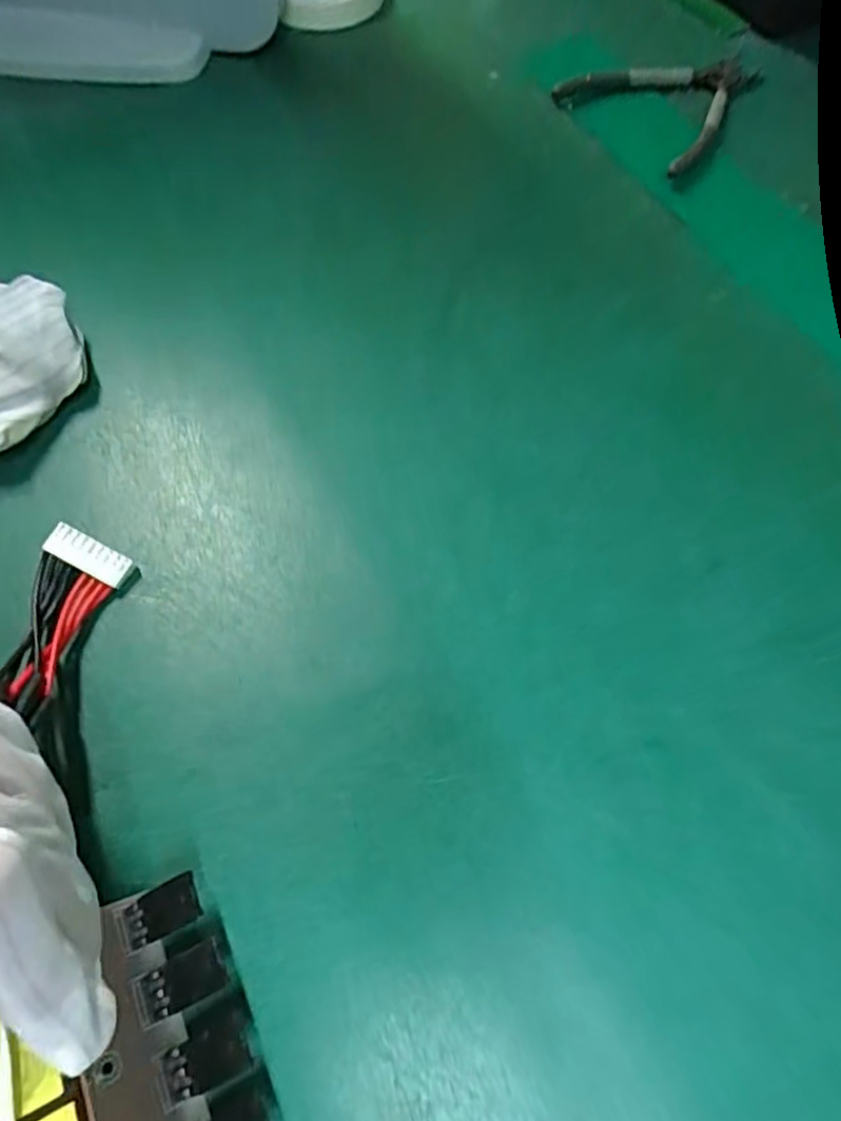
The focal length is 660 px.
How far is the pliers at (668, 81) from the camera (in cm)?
44.8
